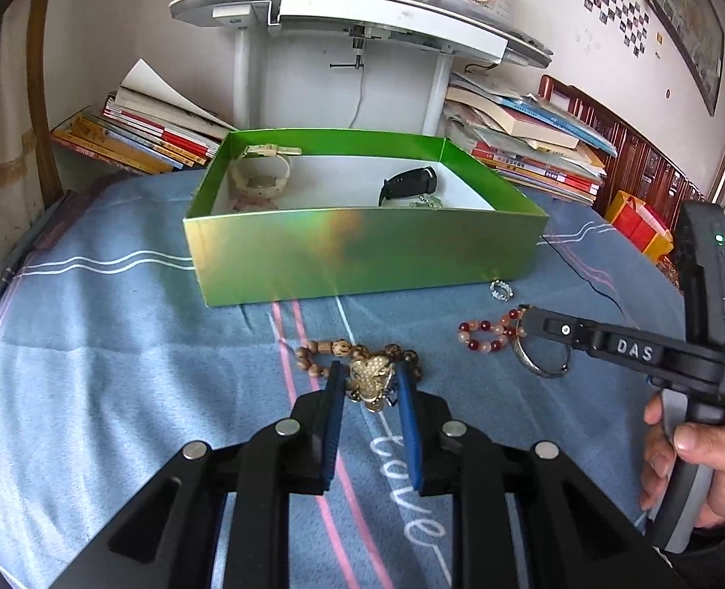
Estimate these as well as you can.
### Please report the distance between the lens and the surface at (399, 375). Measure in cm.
Maybe 11.2 centimeters.

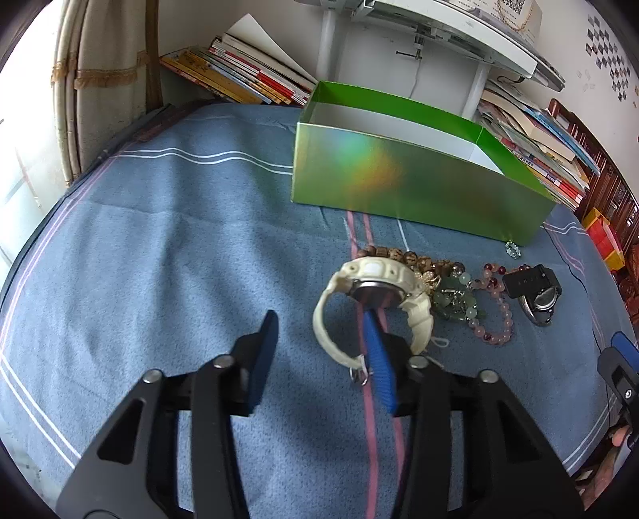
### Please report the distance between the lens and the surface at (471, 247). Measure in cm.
Maybe 20.1 centimeters.

